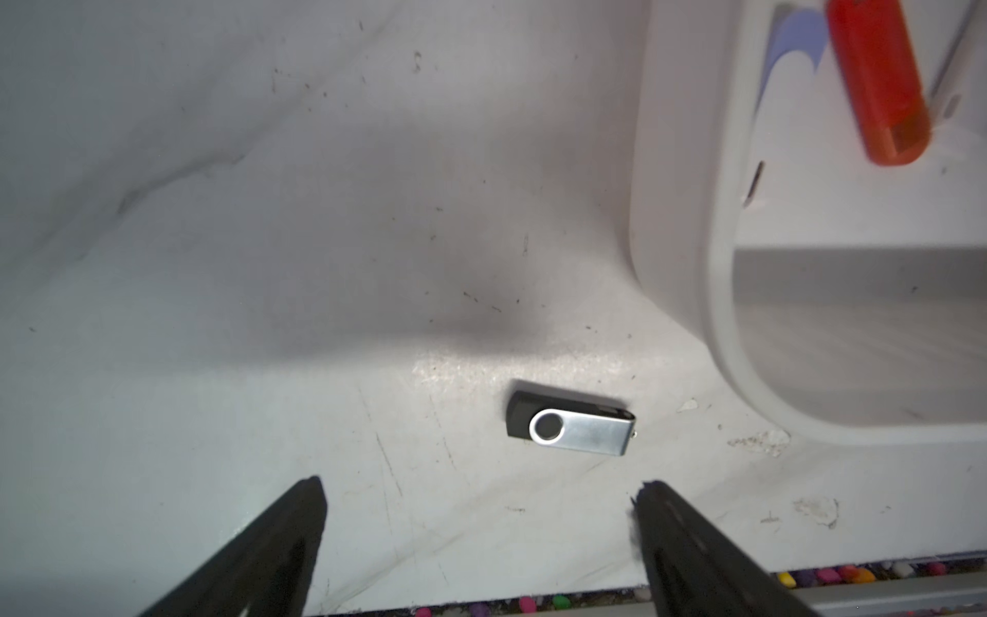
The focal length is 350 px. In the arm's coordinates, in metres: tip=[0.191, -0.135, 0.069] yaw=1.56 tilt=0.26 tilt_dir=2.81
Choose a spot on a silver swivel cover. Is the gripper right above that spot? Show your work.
Silver swivel cover: pixel (572, 428)
Spot straight below the gripper: (477, 398)
Gap right in the image: about 0.039 m
Gap up in the image: about -0.010 m
Image right, in the arm's axes = (cos(yaw), sin(yaw)) = (cos(1.56), sin(1.56)) = (0.011, 1.000)
Image up, in the arm's axes = (-sin(yaw), cos(yaw)) = (-1.000, 0.011)
Move = gap right * image right + gap up * image up = 0.039 * (0.011, 1.000) + (-0.010) * (-1.000, 0.011) = (0.010, 0.039) m
Goal = tip + move = (0.191, -0.135) + (0.010, 0.039) = (0.201, -0.096) m
Distance to move = sqrt(0.010^2 + 0.039^2) = 0.040 m
Lined up (within 0.02 m)? 0.040 >= 0.02, so no
